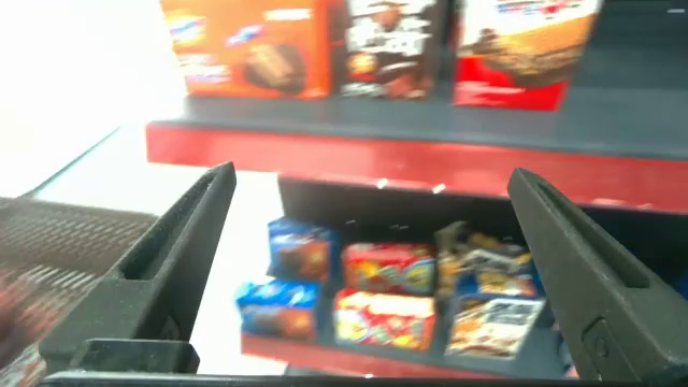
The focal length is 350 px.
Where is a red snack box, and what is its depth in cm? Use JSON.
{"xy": [381, 318], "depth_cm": 56.3}
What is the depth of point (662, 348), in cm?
6.4
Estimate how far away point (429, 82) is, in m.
0.36
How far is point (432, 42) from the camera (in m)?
0.33
